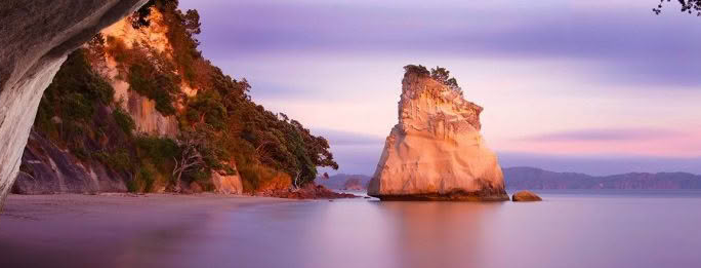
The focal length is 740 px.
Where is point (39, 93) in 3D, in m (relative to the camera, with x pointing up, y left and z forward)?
(0.46, 3.58, 8.93)

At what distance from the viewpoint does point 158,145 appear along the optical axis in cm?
3855

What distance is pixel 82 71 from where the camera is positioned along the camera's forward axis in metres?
33.3

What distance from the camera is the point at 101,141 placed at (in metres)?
33.2

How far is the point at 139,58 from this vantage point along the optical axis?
132 feet

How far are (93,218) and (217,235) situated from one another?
2846 mm

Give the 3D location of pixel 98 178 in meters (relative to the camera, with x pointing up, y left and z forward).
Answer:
(-1.80, 10.11, 30.86)

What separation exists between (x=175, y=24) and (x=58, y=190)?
23.0 meters

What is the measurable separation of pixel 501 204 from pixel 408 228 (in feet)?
90.5

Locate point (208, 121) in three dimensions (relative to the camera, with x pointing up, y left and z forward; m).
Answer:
(0.77, 9.04, 48.48)

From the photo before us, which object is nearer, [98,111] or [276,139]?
[98,111]

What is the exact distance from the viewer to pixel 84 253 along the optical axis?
9839 millimetres

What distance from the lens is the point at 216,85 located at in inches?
2105

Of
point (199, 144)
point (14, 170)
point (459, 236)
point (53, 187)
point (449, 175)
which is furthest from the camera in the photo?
point (449, 175)

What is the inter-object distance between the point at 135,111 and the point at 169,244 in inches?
1086

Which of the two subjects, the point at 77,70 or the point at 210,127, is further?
the point at 210,127

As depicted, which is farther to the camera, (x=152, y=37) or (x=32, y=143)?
(x=152, y=37)

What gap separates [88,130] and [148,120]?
24.9 feet

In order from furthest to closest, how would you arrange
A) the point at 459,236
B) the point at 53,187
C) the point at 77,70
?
the point at 77,70, the point at 53,187, the point at 459,236

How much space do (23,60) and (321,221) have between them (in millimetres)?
19374

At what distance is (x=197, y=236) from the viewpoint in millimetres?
14802

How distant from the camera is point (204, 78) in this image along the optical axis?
50637mm

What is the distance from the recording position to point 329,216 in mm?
29557
